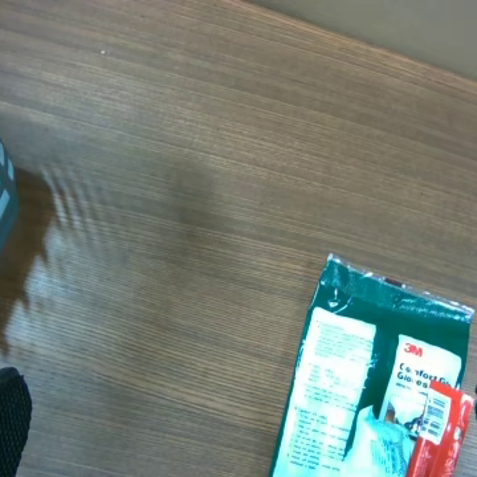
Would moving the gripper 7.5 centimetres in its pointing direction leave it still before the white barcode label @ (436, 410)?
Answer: yep
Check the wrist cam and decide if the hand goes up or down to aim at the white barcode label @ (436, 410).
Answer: down
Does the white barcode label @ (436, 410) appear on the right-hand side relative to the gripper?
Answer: yep
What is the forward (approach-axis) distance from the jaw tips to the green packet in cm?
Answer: 20.1 centimetres
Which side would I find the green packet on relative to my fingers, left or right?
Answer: right
